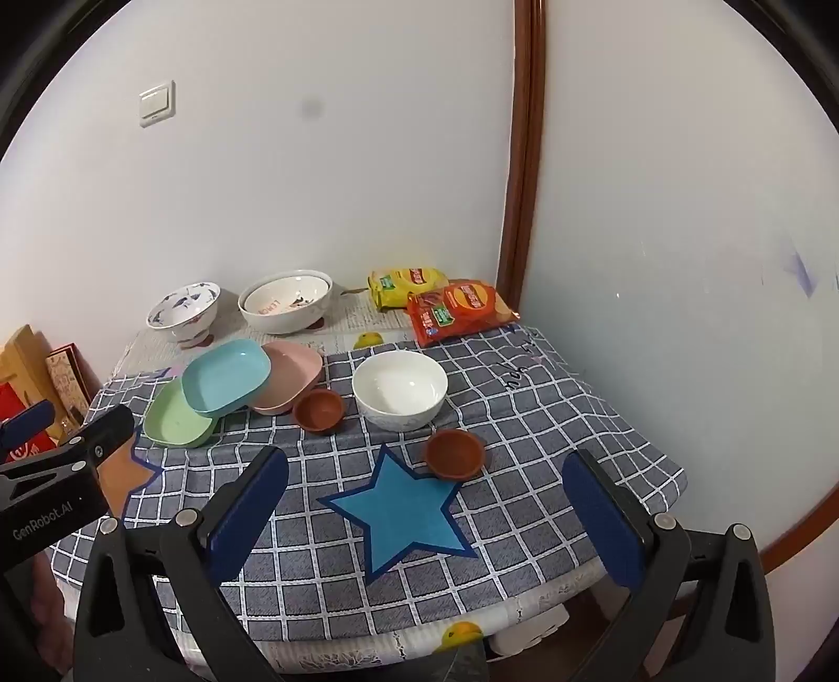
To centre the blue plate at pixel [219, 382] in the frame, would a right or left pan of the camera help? Left.
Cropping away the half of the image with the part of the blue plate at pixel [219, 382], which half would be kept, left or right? Right.
